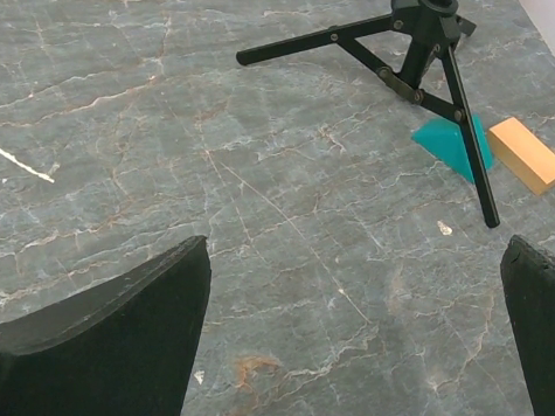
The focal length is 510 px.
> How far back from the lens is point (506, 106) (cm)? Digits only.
33.1
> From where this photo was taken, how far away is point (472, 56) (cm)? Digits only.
35.9
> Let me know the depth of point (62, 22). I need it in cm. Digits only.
33.4
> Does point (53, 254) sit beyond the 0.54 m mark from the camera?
nope
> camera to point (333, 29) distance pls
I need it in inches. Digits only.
11.7
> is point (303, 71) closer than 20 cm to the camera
nope
